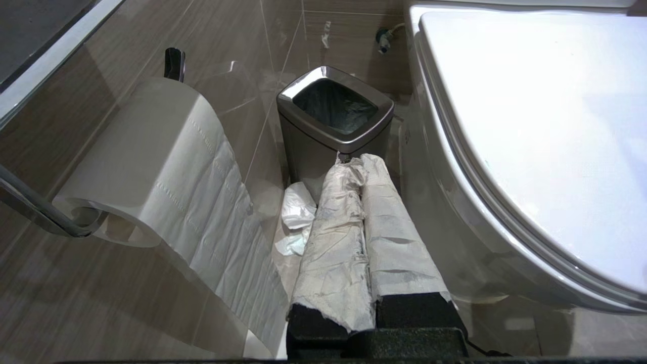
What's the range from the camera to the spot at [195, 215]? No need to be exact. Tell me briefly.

The spot at [195, 215] sits about 10 in away.

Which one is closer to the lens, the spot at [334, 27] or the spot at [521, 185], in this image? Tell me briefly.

The spot at [521, 185], it seems.

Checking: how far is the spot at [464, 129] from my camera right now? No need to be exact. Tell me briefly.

Somewhere near 17 in.

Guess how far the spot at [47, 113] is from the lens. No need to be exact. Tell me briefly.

About 9 in.

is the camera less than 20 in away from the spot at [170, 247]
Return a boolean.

True

